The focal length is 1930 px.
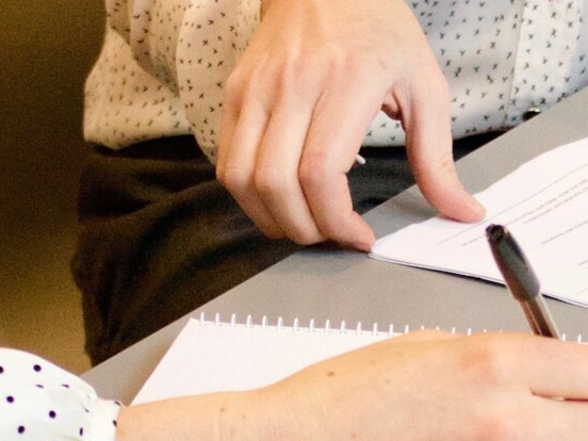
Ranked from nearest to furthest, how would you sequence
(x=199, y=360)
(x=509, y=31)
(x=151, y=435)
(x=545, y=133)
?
(x=151, y=435), (x=199, y=360), (x=545, y=133), (x=509, y=31)

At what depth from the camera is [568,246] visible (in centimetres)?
84

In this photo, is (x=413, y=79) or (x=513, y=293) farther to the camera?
(x=413, y=79)

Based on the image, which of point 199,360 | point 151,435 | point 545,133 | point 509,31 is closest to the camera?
point 151,435

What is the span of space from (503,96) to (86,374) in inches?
19.3

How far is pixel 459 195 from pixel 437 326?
0.36 feet

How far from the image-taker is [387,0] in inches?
37.0

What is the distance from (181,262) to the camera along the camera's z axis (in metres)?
1.07

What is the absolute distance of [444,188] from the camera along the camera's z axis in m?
0.88

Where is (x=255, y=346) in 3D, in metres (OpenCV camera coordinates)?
(-0.01, 0.05, 0.77)

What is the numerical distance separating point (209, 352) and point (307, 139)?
0.13m

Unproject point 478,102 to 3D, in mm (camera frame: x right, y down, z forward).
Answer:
(115, -73, 1200)

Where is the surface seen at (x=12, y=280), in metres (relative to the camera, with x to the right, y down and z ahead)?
(-0.18, 0.04, 1.31)

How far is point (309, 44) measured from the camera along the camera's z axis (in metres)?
0.89

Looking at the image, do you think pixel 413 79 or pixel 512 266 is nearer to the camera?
pixel 512 266

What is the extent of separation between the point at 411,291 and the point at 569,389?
210mm

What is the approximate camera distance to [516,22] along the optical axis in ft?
3.95

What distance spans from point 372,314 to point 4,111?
525 millimetres

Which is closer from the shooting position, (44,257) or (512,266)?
(512,266)

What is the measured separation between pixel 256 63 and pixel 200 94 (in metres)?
0.16

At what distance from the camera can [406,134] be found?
3.01 feet

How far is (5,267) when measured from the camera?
130cm

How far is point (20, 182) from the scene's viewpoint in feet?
4.26
